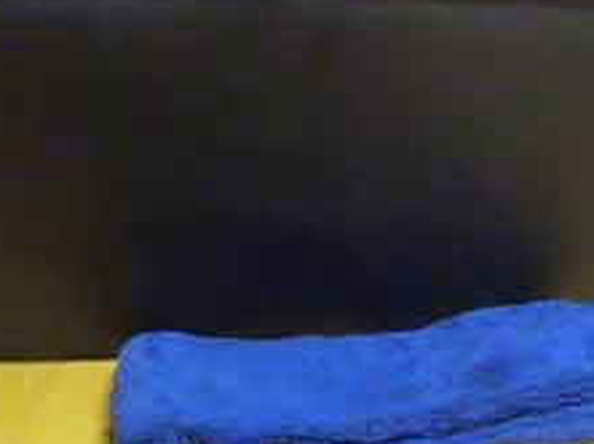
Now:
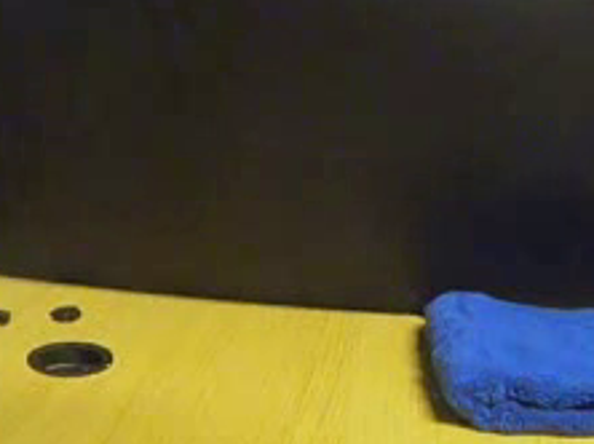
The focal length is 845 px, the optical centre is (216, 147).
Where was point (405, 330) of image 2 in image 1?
[100, 378]
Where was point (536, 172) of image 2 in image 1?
[200, 198]
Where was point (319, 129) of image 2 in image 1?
out of view
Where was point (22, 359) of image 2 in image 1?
out of view
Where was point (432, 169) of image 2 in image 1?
[87, 207]
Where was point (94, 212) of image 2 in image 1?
out of view
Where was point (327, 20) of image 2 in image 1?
out of view
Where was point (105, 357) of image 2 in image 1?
out of view
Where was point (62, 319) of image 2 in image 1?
out of view
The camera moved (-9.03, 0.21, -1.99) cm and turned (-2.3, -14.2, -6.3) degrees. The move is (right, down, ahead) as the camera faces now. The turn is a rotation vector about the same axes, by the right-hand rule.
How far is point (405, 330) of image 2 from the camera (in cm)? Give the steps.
Same point in image 1: (100, 378)
Lens distortion: too large to triangulate
Estimated depth: about 56.2 cm
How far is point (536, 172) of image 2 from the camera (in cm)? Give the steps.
Same point in image 1: (200, 198)
Lens distortion: too large to triangulate
Estimated depth: about 50.3 cm
